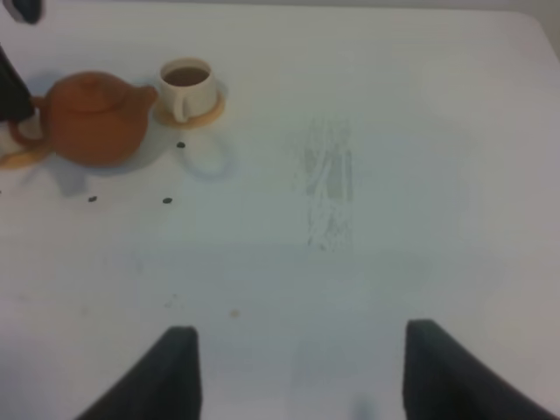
(1) Let me know how far beyond the surface at (417, 309) the surface at (246, 178) sits along the viewing direction. Answer in a sentence.
Solution: Behind the surface at (417, 309), at a greater camera distance, sits the surface at (246, 178), by 91 mm.
(2) Let me know how far beyond the surface at (531, 365) the surface at (450, 151) sits along the viewing direction. Answer in a sentence.
Solution: Behind the surface at (531, 365), at a greater camera distance, sits the surface at (450, 151), by 142 mm.
(3) how far away is the surface at (417, 309) from the surface at (410, 184)
Reply in plain English.
Solution: Straight-line distance, the surface at (410, 184) to the surface at (417, 309): 130 mm.
